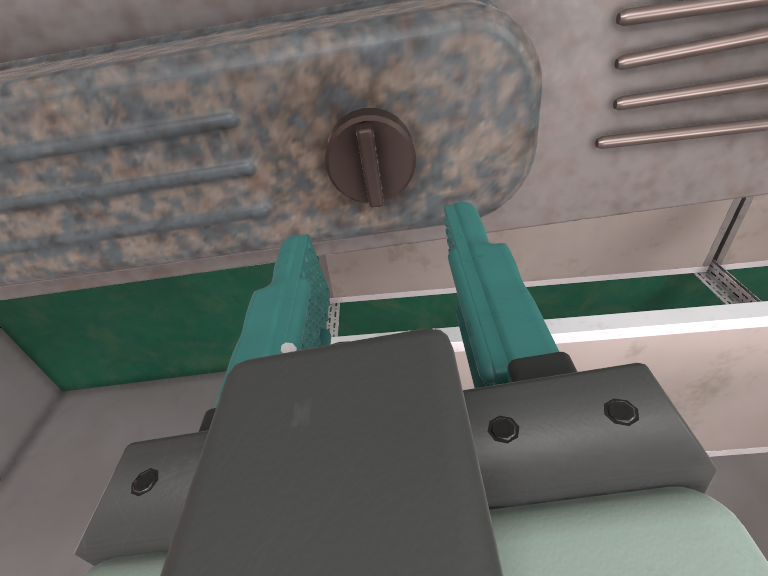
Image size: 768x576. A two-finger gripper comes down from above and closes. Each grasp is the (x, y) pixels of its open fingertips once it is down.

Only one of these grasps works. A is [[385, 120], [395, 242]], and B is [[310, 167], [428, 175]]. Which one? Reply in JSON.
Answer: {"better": "B", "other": "finger_hits_object"}

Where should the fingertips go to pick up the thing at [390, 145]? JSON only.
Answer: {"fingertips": [[306, 153], [434, 150]]}

